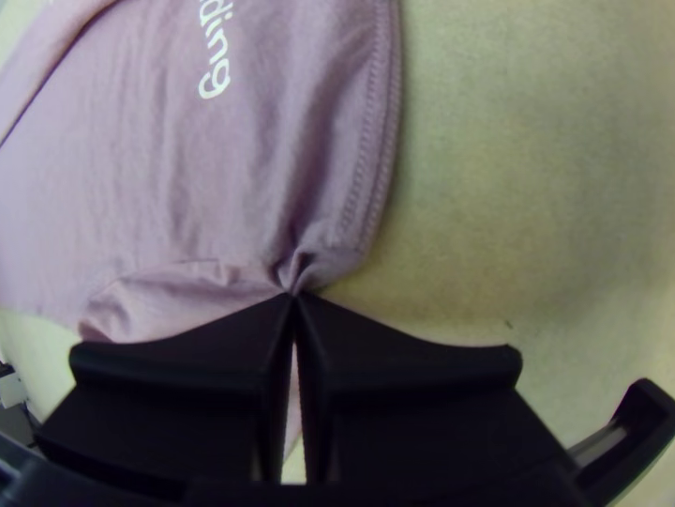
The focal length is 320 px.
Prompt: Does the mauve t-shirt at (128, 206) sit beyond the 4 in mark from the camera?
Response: yes

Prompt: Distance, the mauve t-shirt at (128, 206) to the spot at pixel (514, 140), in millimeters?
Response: about 164 mm

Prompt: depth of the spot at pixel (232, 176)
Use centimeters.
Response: about 11.0 cm

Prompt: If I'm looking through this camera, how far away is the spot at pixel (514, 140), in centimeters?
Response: about 8.5 cm

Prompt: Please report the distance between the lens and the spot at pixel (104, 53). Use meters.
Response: about 0.118 m

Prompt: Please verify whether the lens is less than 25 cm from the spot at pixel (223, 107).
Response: yes

